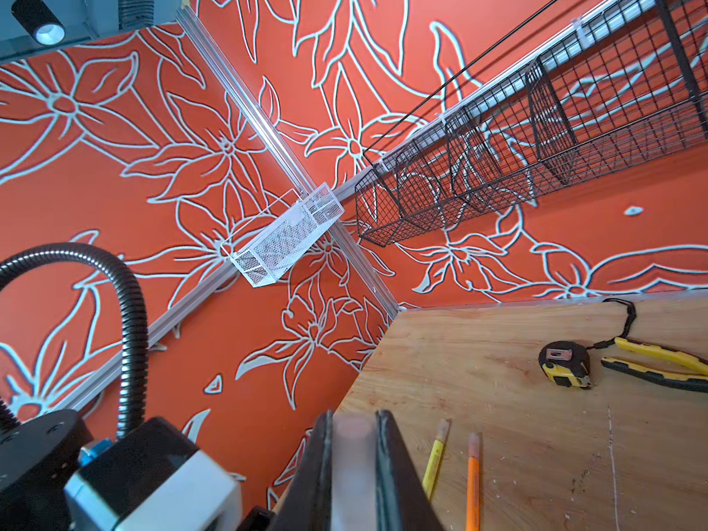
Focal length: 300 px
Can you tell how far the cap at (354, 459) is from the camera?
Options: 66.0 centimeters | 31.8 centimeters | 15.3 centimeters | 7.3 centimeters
7.3 centimeters
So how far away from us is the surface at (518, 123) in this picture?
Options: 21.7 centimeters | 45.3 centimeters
45.3 centimeters
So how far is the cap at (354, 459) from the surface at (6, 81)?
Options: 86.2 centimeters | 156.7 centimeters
86.2 centimeters
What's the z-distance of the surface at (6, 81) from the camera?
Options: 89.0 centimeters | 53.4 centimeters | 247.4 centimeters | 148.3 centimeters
53.4 centimeters
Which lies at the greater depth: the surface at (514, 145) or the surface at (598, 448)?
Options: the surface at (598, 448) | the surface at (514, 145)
the surface at (514, 145)
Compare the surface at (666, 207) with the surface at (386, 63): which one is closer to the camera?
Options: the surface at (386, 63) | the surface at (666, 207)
the surface at (666, 207)
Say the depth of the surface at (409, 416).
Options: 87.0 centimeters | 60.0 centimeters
60.0 centimeters
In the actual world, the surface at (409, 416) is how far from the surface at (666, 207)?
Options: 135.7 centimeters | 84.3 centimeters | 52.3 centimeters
52.3 centimeters
